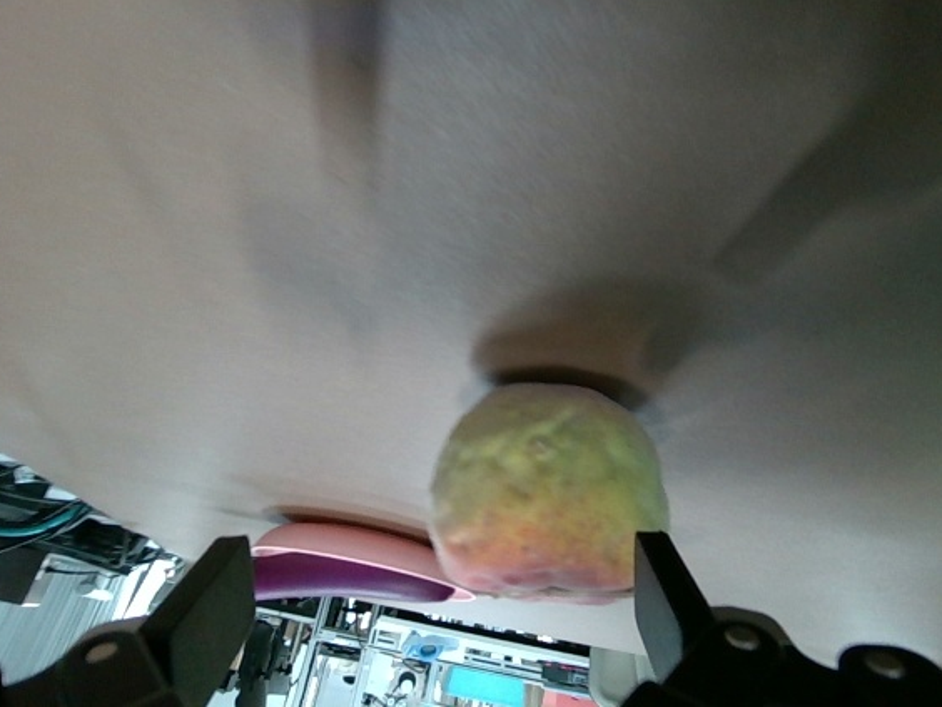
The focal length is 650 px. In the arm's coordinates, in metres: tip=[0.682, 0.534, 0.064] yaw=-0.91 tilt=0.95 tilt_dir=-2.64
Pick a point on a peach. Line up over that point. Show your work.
Peach: pixel (550, 490)
Going straight down, the gripper lands at: (490, 329)
Offset right in the picture ~ 0.025 m
Offset up in the picture ~ -0.003 m
Picture right, in the arm's axes = (cos(yaw), sin(yaw)) = (cos(-0.91), sin(-0.91)) = (0.614, -0.790)
Picture up, in the arm's axes = (-sin(yaw), cos(yaw)) = (0.790, 0.614)
Move = offset right * picture right + offset up * picture up = 0.025 * (0.614, -0.790) + (-0.003) * (0.790, 0.614) = (0.013, -0.022) m
New position = tip + move = (0.682, 0.534) + (0.013, -0.022) = (0.695, 0.512) m
Length of the move = sqrt(0.013**2 + (-0.022)**2) = 0.026 m
Lined up before the move (within 0.02 m)? 0.026 >= 0.02, so no
